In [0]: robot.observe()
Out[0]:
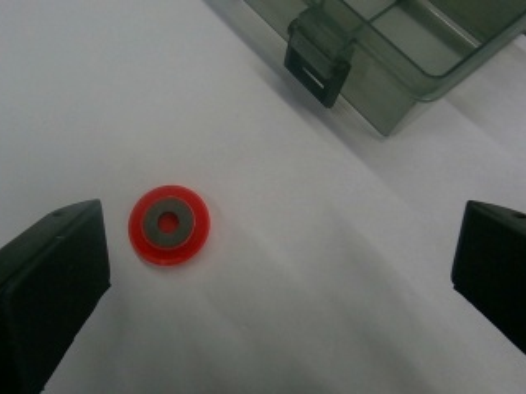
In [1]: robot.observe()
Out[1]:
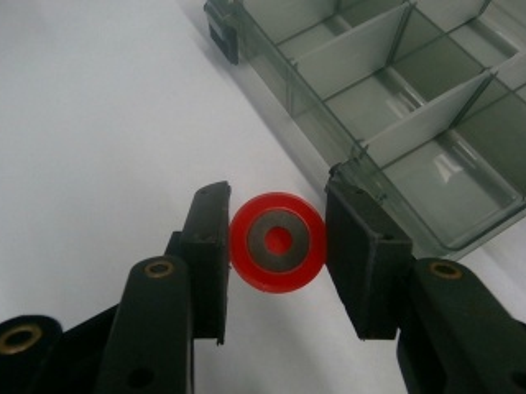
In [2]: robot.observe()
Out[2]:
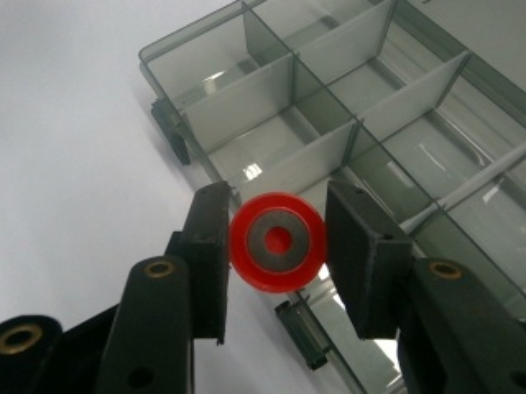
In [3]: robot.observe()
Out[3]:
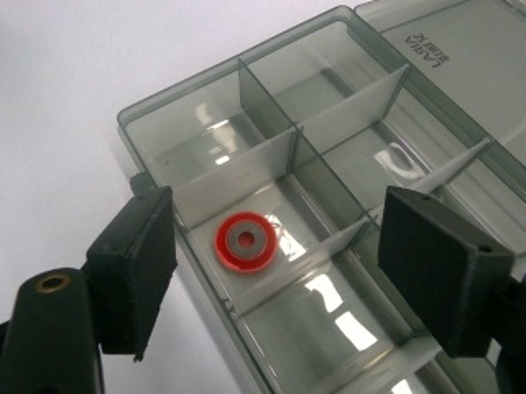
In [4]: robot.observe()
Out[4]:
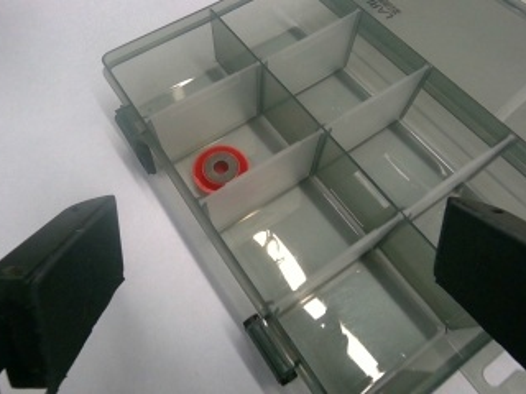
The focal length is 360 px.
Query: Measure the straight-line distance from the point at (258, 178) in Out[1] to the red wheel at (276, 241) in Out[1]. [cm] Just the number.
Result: 9.3
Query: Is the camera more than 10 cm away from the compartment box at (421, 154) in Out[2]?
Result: Yes.
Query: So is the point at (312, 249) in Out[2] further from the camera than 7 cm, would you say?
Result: Yes.
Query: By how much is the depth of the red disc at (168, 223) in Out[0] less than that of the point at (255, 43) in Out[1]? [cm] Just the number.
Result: 4.7
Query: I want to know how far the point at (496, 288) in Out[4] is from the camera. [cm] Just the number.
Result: 7.9
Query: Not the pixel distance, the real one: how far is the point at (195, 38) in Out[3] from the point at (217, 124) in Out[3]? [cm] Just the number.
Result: 7.1
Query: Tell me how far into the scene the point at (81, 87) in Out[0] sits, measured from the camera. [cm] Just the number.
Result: 14.9
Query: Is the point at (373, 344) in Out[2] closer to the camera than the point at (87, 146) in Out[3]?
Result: Yes.
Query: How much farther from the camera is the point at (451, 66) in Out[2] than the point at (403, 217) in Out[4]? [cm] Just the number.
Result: 2.8
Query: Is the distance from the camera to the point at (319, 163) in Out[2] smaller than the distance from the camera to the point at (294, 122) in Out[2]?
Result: Yes.
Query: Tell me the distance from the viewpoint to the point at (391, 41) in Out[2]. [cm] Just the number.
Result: 22.3
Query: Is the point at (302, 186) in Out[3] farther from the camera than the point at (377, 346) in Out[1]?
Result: Yes.
